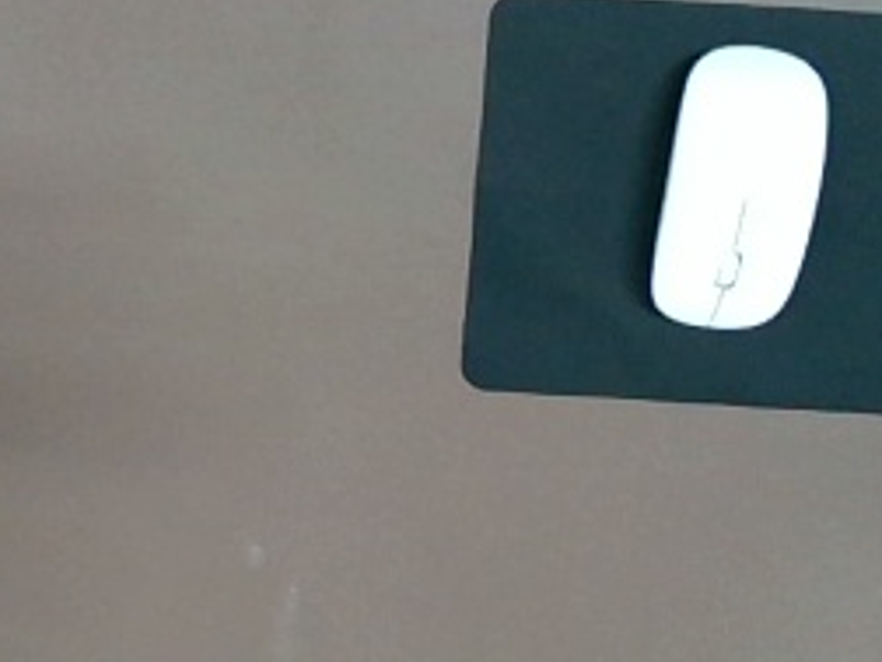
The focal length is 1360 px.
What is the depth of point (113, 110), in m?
0.549
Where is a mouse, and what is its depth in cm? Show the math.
Location: (750, 110)
Endpoints: (719, 327), (766, 47)
Apparent span = √((766 − 719)² + (327 − 47)²) = 284 px
Physical span ≈ 11.0 cm
Distance from the camera = focal length × physical span ÷ apparent span = 1360 × 11.0 ÷ 284 = 52.7 cm
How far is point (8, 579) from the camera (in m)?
0.588
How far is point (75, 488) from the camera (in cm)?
57.9
